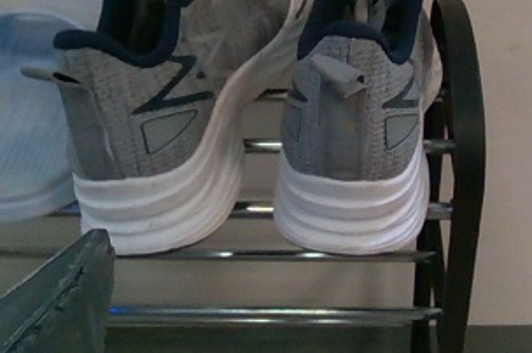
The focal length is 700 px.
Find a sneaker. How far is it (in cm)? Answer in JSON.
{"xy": [352, 182], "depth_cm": 34.7}
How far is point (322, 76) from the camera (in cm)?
32.4
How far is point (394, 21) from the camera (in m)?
0.37
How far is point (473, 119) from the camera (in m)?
0.36
